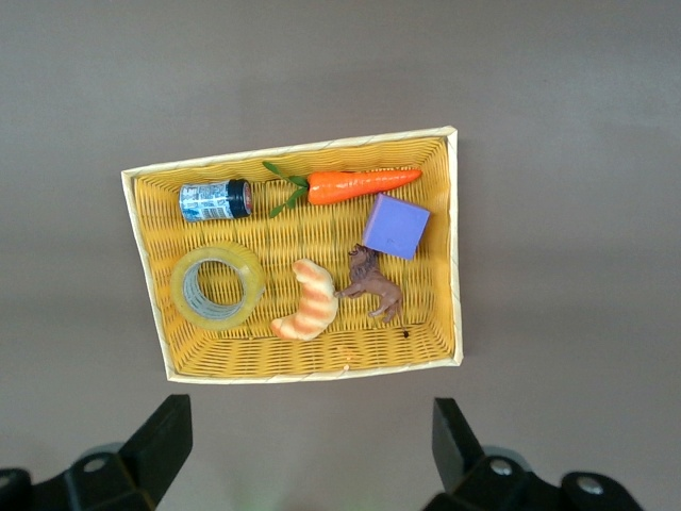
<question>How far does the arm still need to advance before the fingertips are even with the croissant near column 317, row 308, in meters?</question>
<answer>Around 0.377 meters</answer>
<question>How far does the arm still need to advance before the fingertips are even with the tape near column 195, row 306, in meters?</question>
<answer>Around 0.375 meters</answer>
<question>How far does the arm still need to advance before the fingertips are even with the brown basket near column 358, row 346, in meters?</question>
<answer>Around 0.387 meters</answer>
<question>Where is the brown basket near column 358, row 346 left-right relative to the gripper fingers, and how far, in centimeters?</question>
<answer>3.5 centimeters right</answer>
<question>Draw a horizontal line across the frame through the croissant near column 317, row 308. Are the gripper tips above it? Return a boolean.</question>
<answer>False</answer>
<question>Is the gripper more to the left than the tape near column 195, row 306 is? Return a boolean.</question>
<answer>False</answer>
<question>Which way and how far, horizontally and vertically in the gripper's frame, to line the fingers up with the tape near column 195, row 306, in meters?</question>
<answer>0.180 meters left, then 0.048 meters down</answer>
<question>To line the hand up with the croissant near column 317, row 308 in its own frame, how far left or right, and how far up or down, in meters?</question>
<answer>0.019 meters left, then 0.052 meters down</answer>
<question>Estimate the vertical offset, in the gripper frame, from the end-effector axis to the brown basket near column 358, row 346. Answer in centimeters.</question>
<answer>10.7 centimeters down</answer>
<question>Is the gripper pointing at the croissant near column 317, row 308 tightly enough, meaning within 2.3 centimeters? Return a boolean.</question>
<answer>False</answer>
